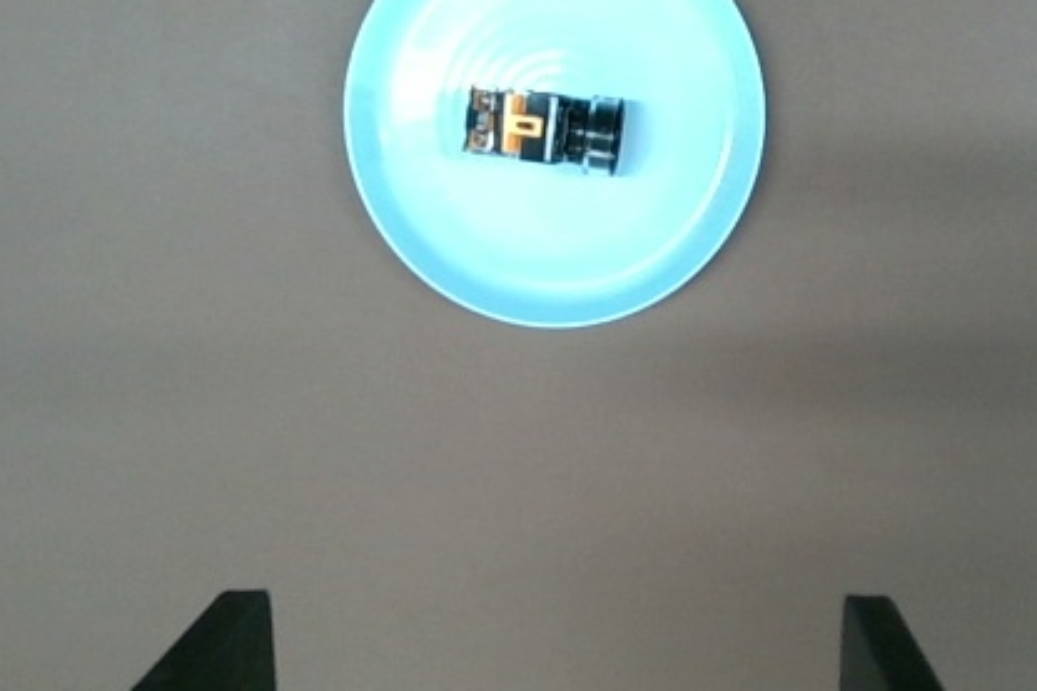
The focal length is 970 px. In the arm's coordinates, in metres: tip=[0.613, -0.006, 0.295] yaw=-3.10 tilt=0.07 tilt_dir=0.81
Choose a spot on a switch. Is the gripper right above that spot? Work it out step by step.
Switch: at (542, 128)
Spot straight below the gripper: (627, 331)
Error right in the image ≈ -0.033 m
Error up in the image ≈ 0.094 m
Image right, in the arm's axes = (cos(yaw), sin(yaw)) = (cos(-3.10), sin(-3.10)) = (-0.999, -0.042)
Image up, in the arm's axes = (-sin(yaw), cos(yaw)) = (0.042, -0.999)
Move = error right · image right + error up · image up = -0.033 · (-0.999, -0.042) + 0.094 · (0.042, -0.999) = (0.037, -0.093) m
Target = tip + move = (0.613, -0.006) + (0.037, -0.093) = (0.650, -0.099) m
Distance to move = √(0.037² + (-0.093)²) = 0.100 m
Lined up (within 0.02 m)? 0.100 ≥ 0.02, so no
